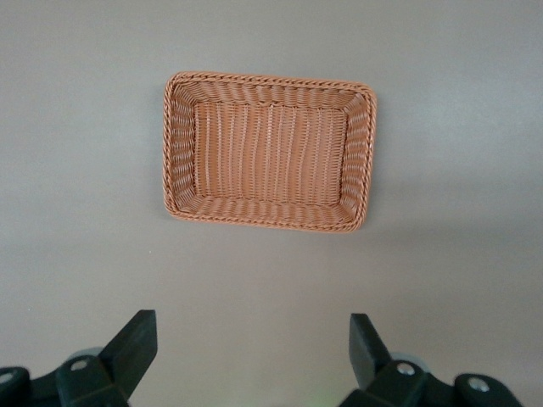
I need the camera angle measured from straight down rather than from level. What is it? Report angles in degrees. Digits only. 9
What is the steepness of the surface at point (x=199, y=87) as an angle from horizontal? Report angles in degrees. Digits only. 65
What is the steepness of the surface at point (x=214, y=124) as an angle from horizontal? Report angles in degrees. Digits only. 1
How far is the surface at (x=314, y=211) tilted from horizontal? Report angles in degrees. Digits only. 63
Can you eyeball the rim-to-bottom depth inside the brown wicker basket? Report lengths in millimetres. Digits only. 57
